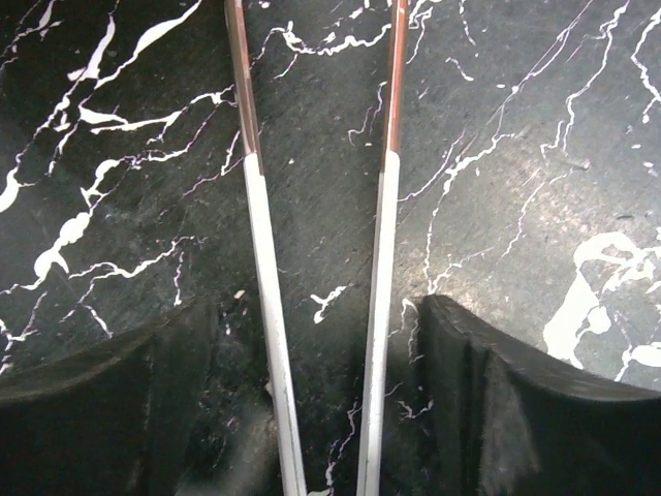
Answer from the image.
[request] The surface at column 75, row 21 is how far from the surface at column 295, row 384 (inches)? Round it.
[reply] 7 in
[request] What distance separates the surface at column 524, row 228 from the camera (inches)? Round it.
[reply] 6 in
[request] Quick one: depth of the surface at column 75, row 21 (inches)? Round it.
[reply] 8 in
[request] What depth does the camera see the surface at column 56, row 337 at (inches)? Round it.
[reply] 6 in
